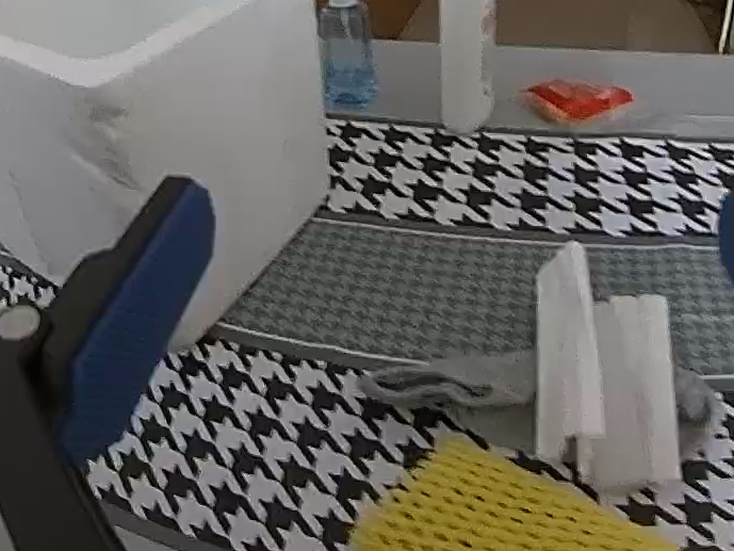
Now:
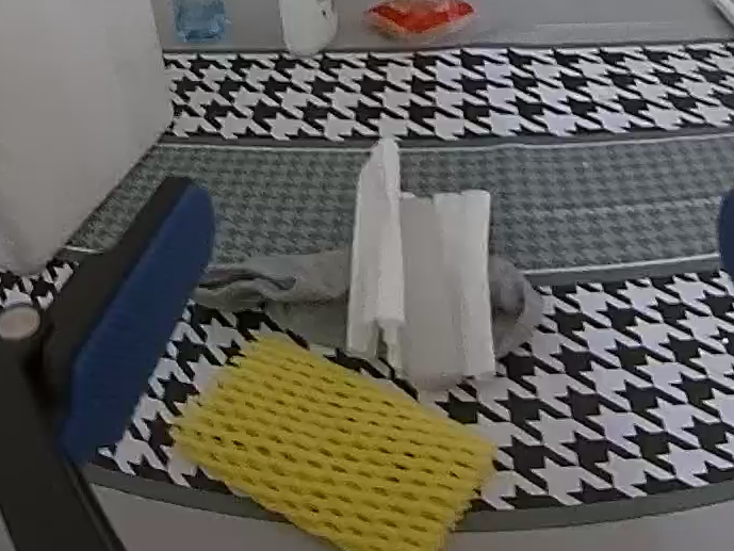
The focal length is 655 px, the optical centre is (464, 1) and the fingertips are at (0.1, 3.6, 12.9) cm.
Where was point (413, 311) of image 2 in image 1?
[609, 423]
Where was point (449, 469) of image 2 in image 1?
out of view
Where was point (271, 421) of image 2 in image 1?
[460, 526]
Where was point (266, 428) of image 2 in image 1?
[456, 533]
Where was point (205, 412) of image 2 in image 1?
[389, 516]
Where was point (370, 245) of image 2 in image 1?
[561, 353]
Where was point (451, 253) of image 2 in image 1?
[633, 359]
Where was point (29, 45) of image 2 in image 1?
[205, 124]
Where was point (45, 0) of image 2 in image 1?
[220, 78]
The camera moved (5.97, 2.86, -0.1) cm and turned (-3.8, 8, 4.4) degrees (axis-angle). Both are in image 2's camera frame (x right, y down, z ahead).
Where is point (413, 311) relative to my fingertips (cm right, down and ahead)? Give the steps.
In image 1: (609, 423)
Lens distortion: too large to triangulate
Estimated depth ≈ 25.8 cm
Right of the camera ≈ -2.2 cm
Down from the camera ≈ 13.3 cm
Offset = (right, down, depth) - fingertips = (-2.2, 13.3, 25.8) - (0.1, 3.6, 12.9) = (-2.3, 9.7, 12.9) cm
Between the fingers? no
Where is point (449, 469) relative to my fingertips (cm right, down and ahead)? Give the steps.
In image 1: out of view, so can't triangulate
Estimated depth ≈ 18.7 cm
Right of the camera ≈ -0.6 cm
Down from the camera ≈ 16.5 cm
Offset = (right, down, depth) - fingertips = (-0.6, 16.5, 18.7) - (0.1, 3.6, 12.9) = (-0.7, 12.9, 5.8) cm
Between the fingers? no
